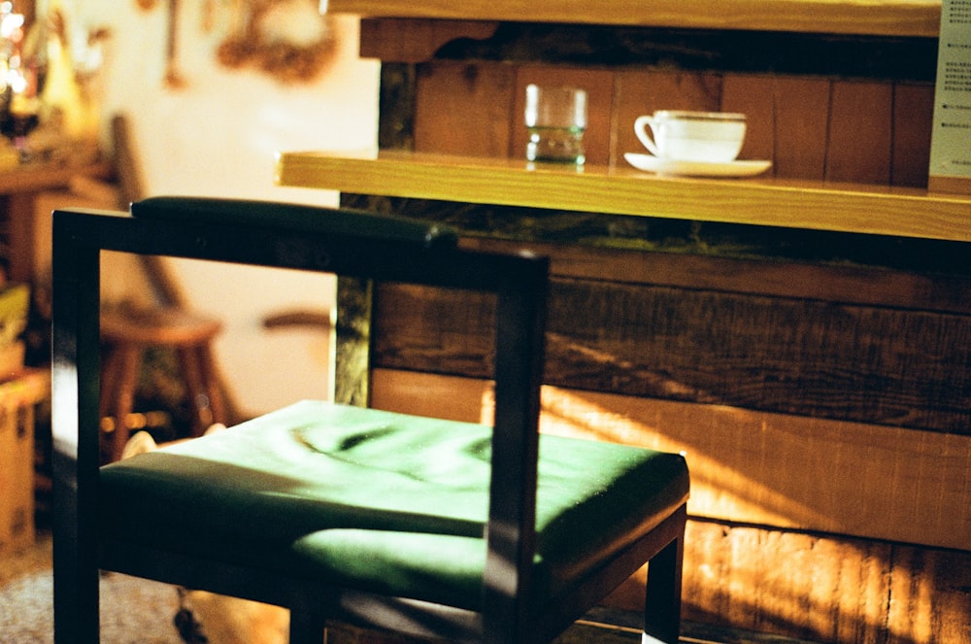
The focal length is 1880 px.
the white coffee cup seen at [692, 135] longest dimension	0.11 m
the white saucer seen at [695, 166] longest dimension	0.15 m
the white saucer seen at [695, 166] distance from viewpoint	1.89 m
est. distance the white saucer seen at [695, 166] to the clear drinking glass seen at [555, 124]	0.21 m
